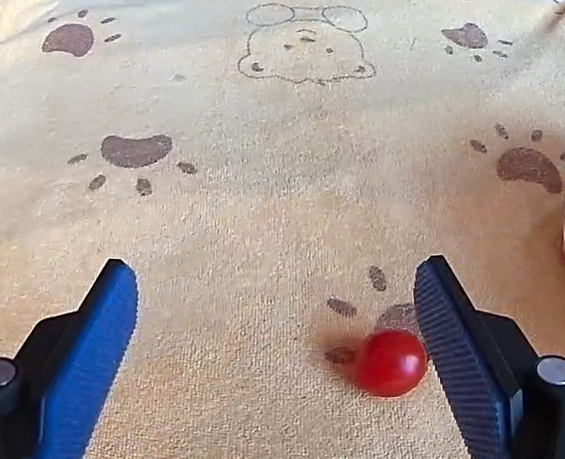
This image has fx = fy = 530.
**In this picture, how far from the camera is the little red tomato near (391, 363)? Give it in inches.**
8.2 inches

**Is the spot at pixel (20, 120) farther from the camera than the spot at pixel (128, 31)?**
no

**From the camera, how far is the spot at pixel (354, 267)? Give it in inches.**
10.4 inches

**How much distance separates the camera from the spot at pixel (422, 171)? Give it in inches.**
12.0 inches

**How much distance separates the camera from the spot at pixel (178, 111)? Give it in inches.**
12.9 inches

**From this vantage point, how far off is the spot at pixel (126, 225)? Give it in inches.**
10.4 inches

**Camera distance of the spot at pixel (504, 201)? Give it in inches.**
11.6 inches

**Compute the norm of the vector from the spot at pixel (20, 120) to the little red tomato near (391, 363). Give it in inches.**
10.7 inches

